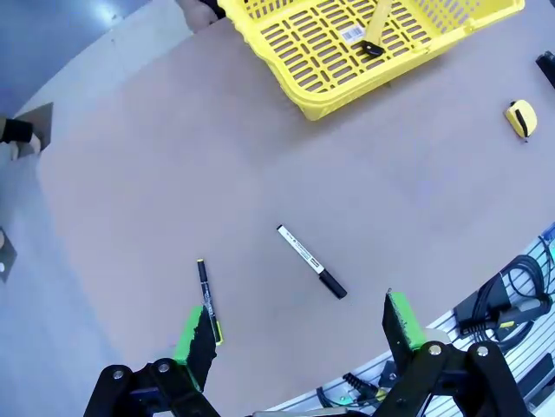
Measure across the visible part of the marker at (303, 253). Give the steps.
Real size ≈ 13.6 cm
Endpoints: (278, 226), (343, 297)
Apparent size = √((343 − 278)² + (297 − 226)²) = 96 px
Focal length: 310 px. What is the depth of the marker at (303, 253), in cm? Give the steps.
Distance = focal length × real size / apparent size = 310 × 13.6 / 96 = 43.9 cm
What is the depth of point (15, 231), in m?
1.38
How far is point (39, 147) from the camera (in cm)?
138.3
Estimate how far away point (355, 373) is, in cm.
57.7
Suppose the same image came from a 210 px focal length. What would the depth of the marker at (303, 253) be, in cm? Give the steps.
Distance = focal length × real size / apparent size = 210 × 13.6 / 96 = 29.8 cm
